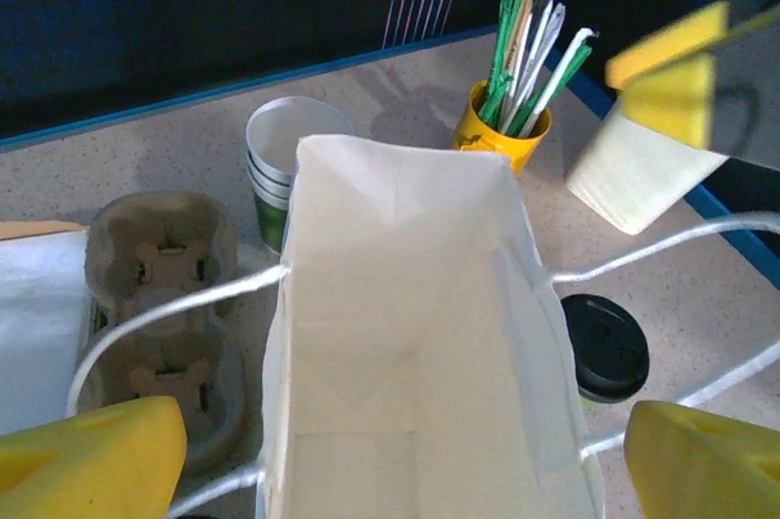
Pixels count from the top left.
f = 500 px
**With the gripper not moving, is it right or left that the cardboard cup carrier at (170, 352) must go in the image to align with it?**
right

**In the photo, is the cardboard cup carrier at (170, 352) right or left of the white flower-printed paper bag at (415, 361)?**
left

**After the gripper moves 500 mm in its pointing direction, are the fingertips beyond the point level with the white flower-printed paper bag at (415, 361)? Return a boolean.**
true

